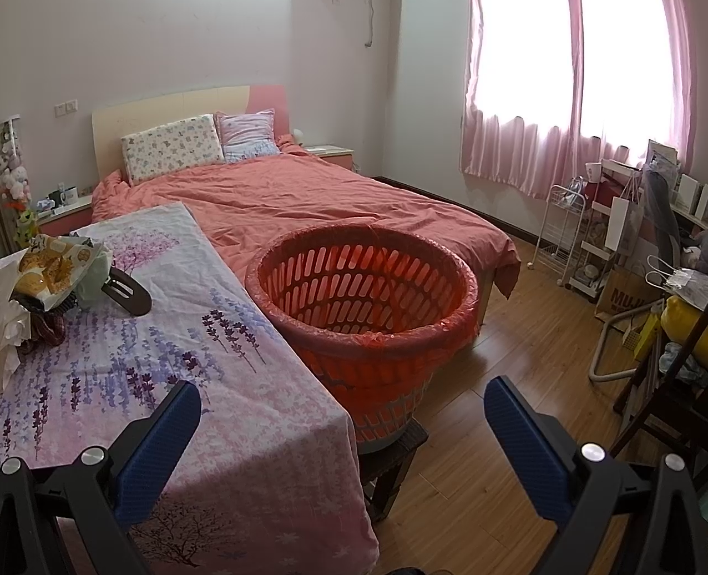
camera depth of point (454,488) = 78 centimetres
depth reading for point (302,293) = 50 centimetres
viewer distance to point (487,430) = 94 centimetres
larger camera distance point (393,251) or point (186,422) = point (393,251)
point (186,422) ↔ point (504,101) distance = 256 centimetres
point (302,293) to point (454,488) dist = 69 centimetres
